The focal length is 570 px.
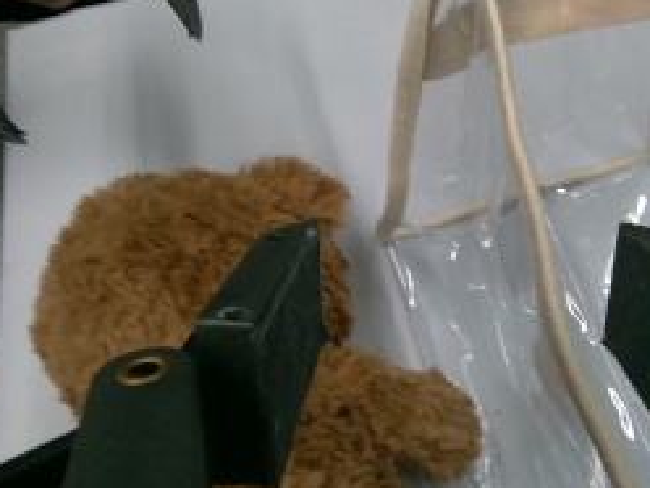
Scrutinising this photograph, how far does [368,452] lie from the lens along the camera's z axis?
216 mm

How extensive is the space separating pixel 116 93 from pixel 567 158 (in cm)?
33.5

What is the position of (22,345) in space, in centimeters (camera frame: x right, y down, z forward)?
(-17.1, 5.8, 35.9)

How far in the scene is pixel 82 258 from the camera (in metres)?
0.233

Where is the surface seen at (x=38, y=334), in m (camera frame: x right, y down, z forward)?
(-0.112, 0.035, 0.245)

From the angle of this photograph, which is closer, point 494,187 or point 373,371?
point 373,371

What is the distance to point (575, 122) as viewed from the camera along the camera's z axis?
38.4cm

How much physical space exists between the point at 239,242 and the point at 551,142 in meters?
0.248

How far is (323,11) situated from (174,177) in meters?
0.273

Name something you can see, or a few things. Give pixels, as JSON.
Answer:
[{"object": "beige strap", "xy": [538, 247]}]

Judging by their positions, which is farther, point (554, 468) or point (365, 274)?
point (365, 274)

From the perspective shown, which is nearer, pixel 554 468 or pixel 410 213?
pixel 554 468

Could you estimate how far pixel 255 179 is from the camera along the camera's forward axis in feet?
0.921

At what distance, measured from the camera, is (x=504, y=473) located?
28.2cm

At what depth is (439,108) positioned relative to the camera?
1.326ft

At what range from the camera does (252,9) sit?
1.578 feet

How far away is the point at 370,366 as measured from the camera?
0.783 feet

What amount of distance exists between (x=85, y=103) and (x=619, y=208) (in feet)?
1.277
